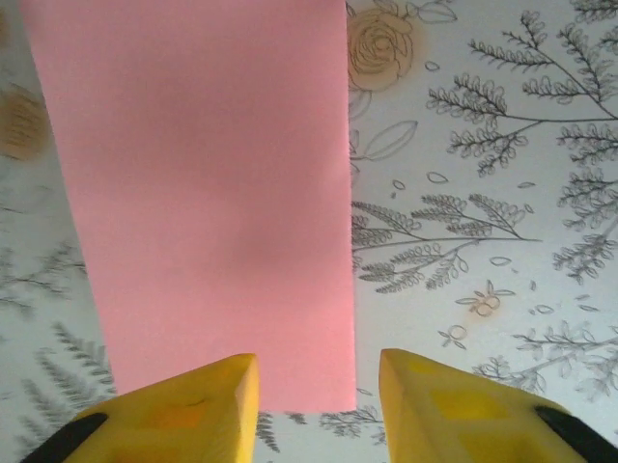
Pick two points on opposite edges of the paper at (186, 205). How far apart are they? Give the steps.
Real span ≈ 10.9 cm
Endpoints: (71, 208), (350, 202)
Span in pixels = √((350 − 71)² + (208 − 202)²) = 279 px
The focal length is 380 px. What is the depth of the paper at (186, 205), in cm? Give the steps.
Depth = focal length × real span / span in pixels = 380 × 10.9 / 279 = 14.8 cm
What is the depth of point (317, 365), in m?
0.148
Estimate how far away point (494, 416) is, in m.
0.065
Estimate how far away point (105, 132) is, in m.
0.138
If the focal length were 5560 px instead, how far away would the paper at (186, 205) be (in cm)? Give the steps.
Depth = focal length × real span / span in pixels = 5560 × 10.9 / 279 = 217.2 cm
